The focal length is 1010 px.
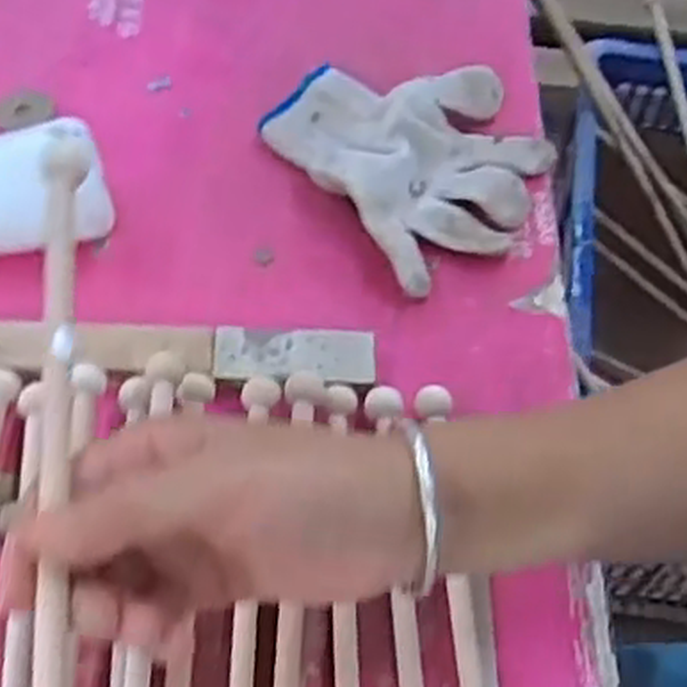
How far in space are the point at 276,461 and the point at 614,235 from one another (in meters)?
0.86

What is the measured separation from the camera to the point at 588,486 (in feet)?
1.21

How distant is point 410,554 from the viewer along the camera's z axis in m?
0.35

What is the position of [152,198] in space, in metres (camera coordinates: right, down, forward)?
(-0.107, -0.080, 0.580)

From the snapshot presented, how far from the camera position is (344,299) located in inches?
21.70

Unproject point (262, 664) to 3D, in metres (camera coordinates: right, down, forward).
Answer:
(-0.034, 0.135, 0.417)

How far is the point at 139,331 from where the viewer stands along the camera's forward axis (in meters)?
0.51

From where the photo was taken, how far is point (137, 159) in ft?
1.94

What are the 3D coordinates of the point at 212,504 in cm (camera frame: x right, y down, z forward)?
(-4.2, 5.3, 32.5)

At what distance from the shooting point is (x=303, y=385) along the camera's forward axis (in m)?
0.49

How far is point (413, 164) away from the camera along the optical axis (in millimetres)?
578

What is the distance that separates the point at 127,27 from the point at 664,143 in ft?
2.08

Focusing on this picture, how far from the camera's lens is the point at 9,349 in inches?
20.04

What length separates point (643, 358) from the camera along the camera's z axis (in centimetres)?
116.7
